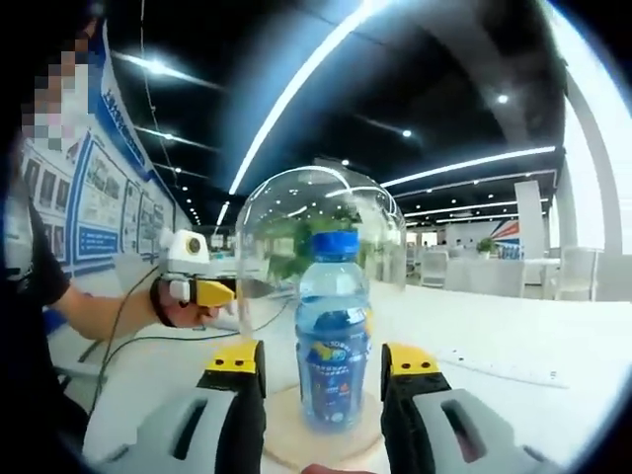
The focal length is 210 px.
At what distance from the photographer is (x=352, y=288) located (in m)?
0.159

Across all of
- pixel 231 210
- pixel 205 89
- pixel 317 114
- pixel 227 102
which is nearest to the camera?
pixel 205 89

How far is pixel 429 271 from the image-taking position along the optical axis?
8.606ft

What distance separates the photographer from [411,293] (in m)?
0.879

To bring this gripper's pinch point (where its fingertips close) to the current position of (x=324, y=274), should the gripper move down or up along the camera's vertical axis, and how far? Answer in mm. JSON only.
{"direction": "up", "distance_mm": 30}

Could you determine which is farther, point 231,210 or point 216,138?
point 231,210

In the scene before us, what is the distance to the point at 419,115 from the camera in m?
2.299

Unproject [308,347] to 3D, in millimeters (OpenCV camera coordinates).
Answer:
(-13, 85, 155)

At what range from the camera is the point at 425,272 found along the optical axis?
268.9 cm

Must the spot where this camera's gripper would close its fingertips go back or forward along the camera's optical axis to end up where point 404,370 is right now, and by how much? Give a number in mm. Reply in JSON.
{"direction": "back", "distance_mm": 55}

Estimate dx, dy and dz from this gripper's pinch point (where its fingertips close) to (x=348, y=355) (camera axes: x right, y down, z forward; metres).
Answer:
(0.008, 0.034, 0.021)

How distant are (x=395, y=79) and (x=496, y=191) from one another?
400.7 centimetres

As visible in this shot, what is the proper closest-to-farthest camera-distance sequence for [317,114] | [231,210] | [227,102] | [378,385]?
[378,385], [227,102], [317,114], [231,210]

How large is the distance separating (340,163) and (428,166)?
175.1cm

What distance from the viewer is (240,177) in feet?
14.135

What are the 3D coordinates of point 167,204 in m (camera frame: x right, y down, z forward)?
(-4.018, -0.962, 4.192)

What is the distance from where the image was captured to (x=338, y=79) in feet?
6.210

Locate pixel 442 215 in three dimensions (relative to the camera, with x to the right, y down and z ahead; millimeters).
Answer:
(3089, -696, 4807)

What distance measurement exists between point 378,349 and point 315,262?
0.318 meters

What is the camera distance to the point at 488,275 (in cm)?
77.1

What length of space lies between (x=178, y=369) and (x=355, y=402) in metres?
0.302

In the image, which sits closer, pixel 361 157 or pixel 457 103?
pixel 457 103

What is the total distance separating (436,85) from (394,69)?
570 millimetres

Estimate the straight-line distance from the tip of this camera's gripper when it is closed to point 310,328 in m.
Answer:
0.038

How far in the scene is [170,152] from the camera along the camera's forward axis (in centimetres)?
299.7

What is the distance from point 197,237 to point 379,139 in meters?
3.396

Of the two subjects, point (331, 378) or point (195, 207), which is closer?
point (331, 378)
